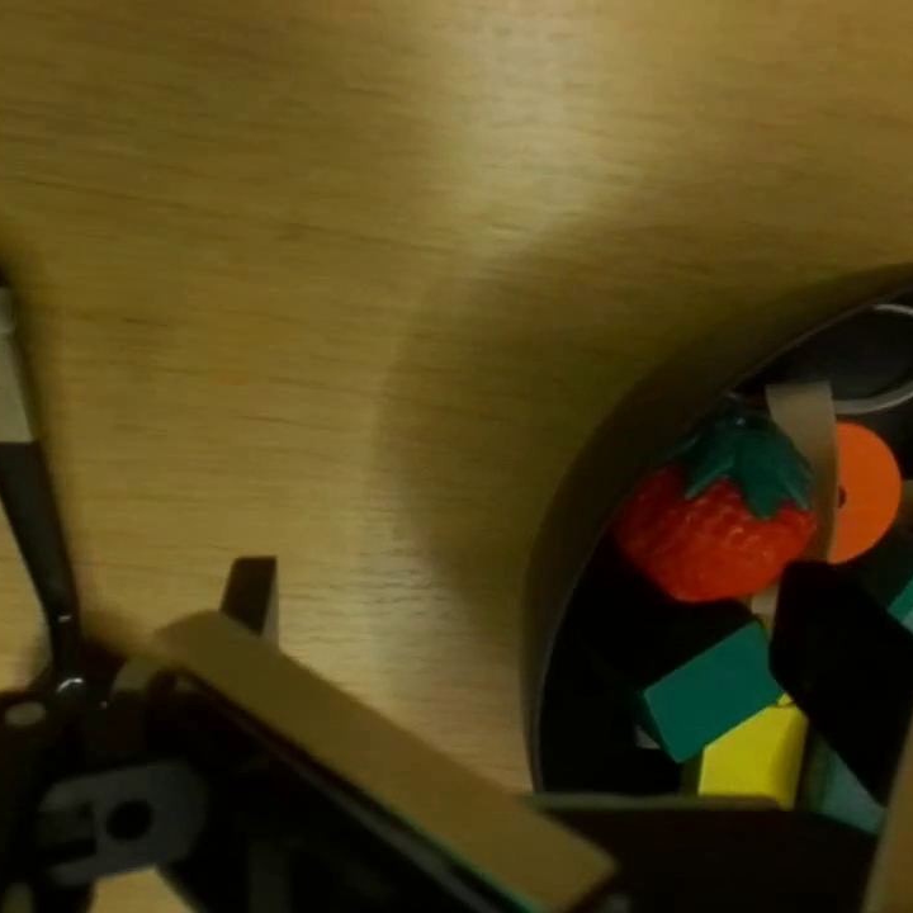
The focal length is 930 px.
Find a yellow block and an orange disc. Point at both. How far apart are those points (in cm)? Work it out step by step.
Yellow block: at (752, 755), depth ≈ 24.5 cm
Orange disc: at (869, 495), depth ≈ 23.0 cm
Gap in the image plane ≈ 7.2 cm
Depth gap = 24.5 - 23.0 = 1.5 cm
Total distance = sqrt(gap in the image plane^2 + depth gap^2) = sqrt(7.2^2 + 1.5^2) = 7.4 cm
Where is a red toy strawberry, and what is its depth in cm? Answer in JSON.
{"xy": [719, 540], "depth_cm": 19.9}
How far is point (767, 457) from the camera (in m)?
0.197
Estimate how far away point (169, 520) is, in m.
0.227
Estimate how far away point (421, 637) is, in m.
0.247
